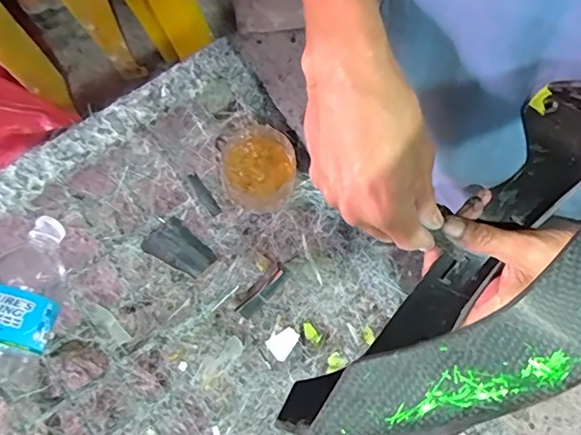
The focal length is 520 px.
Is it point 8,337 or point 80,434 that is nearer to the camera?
point 8,337

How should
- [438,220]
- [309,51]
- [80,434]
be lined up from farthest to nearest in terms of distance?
[80,434], [438,220], [309,51]

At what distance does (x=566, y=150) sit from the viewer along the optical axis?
0.317m

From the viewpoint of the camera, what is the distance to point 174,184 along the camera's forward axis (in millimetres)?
581

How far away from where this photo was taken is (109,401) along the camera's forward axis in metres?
0.550

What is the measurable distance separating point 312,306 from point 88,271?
0.244 meters

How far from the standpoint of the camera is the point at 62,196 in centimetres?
57.4

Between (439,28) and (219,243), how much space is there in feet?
1.145

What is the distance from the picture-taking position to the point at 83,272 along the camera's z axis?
56.0cm

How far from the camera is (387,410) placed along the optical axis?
167mm

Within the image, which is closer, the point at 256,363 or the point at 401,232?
the point at 401,232

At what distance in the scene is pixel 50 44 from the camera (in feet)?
4.787

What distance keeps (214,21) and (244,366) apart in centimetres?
116.0

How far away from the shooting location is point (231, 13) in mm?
1483

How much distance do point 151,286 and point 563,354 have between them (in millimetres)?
475

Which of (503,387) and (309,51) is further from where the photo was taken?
(309,51)

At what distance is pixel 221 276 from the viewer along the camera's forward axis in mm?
572

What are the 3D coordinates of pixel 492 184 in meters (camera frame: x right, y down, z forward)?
(0.144, -0.024, 0.364)

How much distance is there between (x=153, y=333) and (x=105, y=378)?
67 millimetres

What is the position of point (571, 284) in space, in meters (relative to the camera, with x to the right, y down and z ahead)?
(0.085, 0.020, 0.155)

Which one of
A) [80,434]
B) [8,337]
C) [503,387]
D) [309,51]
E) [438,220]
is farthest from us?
[80,434]

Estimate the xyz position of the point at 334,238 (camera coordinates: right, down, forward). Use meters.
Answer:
(0.049, 0.024, 0.574)

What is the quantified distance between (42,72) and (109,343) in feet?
3.218
